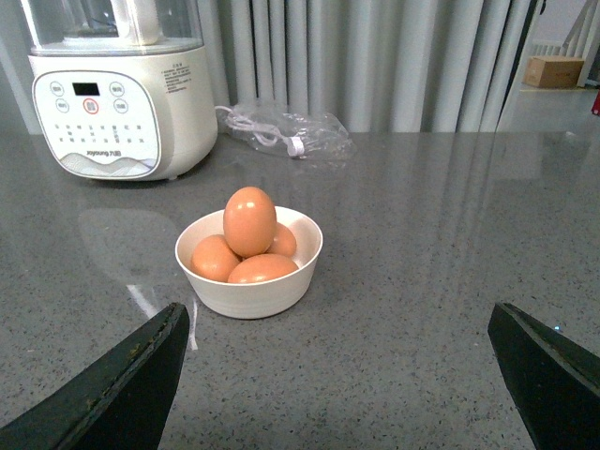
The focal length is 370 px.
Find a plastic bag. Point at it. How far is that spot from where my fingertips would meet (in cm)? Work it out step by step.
Where the fingertips would meet: pixel (330, 313), depth ≈ 10.0 cm
Plastic bag: pixel (277, 131), depth ≈ 61.7 cm
Forward = object depth - fingertip depth = 61.7 - 10.0 = 51.7 cm
Right of the fingertips ≈ -4.6 cm
Down from the fingertips ≈ -18.4 cm
Total distance = sqrt(forward^2 + right^2 + down^2) = sqrt(51.7^2 + (-4.6)^2 + (-18.4)^2) = 55.1 cm
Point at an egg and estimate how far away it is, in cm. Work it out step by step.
Pixel: (248, 215)
Edge pixels: (249, 187), (249, 256)
Span in pixels = 256 - 187 = 69 px
Physical span ≈ 5.4 cm
Distance from the camera = focal length * physical span / span in pixels = 370 * 5.4 / 69 = 29.0 cm
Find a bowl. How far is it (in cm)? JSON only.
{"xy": [257, 300], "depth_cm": 26.6}
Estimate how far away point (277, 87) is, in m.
0.69
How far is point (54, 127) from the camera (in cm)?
44.9
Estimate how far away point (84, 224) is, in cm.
42.1
